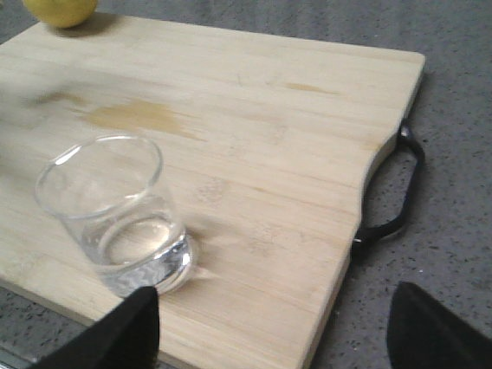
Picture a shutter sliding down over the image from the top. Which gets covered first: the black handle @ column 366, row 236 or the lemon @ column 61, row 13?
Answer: The lemon
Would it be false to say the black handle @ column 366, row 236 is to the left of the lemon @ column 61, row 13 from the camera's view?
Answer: Yes
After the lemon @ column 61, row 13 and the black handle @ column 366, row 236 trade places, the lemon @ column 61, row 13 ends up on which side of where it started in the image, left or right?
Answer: Right
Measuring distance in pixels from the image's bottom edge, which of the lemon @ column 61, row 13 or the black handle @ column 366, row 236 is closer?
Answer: The black handle
